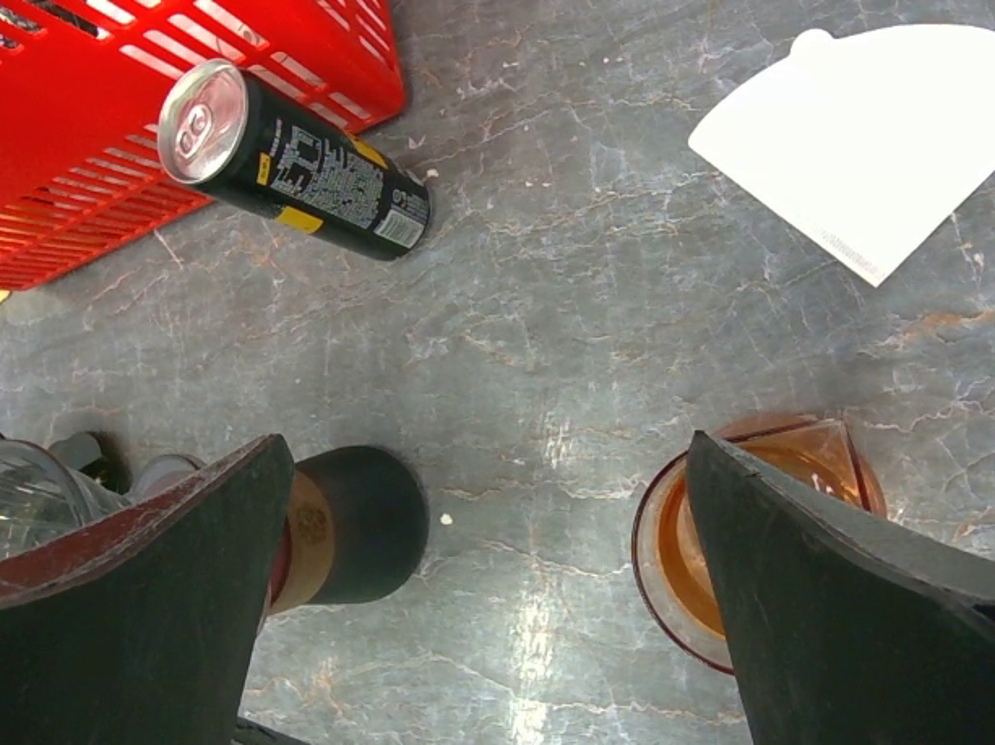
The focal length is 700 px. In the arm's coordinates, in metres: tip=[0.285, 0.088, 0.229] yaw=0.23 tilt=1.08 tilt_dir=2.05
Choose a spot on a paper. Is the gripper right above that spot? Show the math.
Paper: at (864, 135)
Spot straight below the gripper: (679, 457)
Error right in the picture ≈ 0.093 m
Error up in the picture ≈ 0.146 m
Picture right, in the arm's axes = (cos(yaw), sin(yaw)) = (cos(0.23), sin(0.23)) = (0.974, 0.228)
Picture up, in the arm's axes = (-sin(yaw), cos(yaw)) = (-0.228, 0.974)
Move = error right × picture right + error up × picture up = 0.093 × (0.974, 0.228) + 0.146 × (-0.228, 0.974) = (0.057, 0.163) m
New position = tip + move = (0.285, 0.088) + (0.057, 0.163) = (0.342, 0.251) m
Distance to move = √(0.057² + 0.163²) = 0.173 m
Lined up (within 0.02 m)? 0.173 ≥ 0.02, so no
